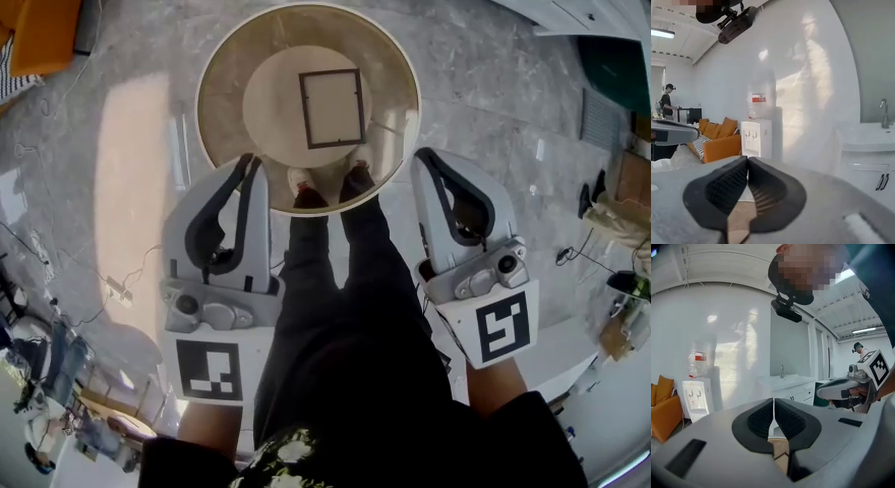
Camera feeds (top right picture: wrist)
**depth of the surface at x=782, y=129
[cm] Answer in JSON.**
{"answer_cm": 138.0}

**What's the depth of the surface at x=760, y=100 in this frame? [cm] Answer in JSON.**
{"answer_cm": 121.1}

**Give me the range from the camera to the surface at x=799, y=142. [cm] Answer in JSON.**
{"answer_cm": 129.6}

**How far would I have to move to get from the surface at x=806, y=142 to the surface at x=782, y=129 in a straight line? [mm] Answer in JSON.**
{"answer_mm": 337}

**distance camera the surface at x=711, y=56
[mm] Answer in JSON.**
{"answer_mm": 2008}

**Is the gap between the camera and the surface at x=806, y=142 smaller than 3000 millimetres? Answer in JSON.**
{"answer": true}

